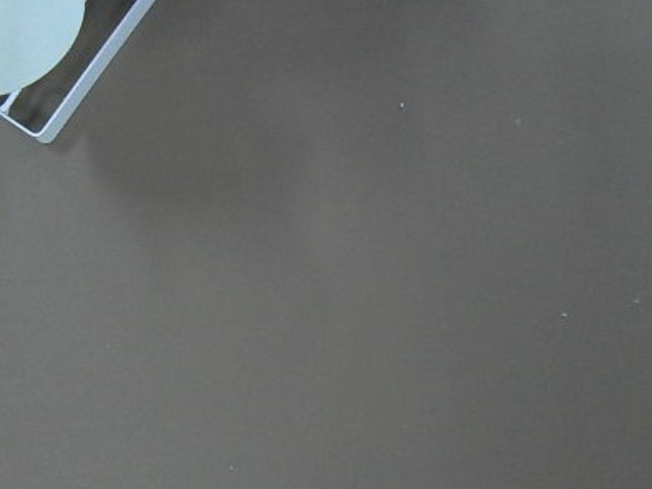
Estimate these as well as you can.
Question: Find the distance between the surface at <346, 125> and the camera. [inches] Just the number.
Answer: 15.8

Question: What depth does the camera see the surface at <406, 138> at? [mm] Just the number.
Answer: 401

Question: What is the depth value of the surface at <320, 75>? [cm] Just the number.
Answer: 40.6

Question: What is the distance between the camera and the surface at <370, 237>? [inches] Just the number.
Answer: 15.5

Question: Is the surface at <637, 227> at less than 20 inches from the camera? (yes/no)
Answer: Yes

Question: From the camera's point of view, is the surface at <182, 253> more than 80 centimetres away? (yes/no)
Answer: No

